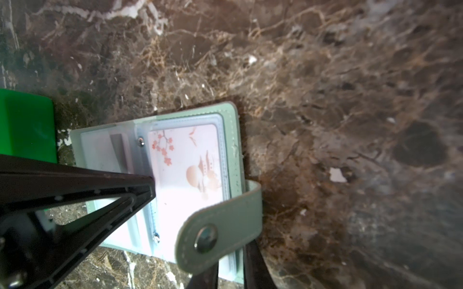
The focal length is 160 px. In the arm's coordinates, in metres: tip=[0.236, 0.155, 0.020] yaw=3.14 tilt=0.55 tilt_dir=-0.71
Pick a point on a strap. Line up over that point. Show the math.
Strap: pixel (240, 231)
Going straight down, the gripper lands at: (234, 232)
Gap right in the picture ≈ 0.014 m
Gap up in the picture ≈ 0.020 m
Picture right, in the arm's axes = (cos(yaw), sin(yaw)) = (cos(3.14), sin(3.14)) = (-1.000, 0.002)
Picture up, in the arm's axes = (-sin(yaw), cos(yaw)) = (-0.002, -1.000)
Move = gap right × picture right + gap up × picture up = 0.014 × (-1.000, 0.002) + 0.020 × (-0.002, -1.000) = (-0.014, -0.020) m
Target = tip + move = (0.236, 0.155) + (-0.014, -0.020) = (0.222, 0.135) m
Length of the move = √((-0.014)² + (-0.020)²) = 0.024 m
Lined up before moving (within 0.02 m)? 0.024 ≥ 0.02, so no
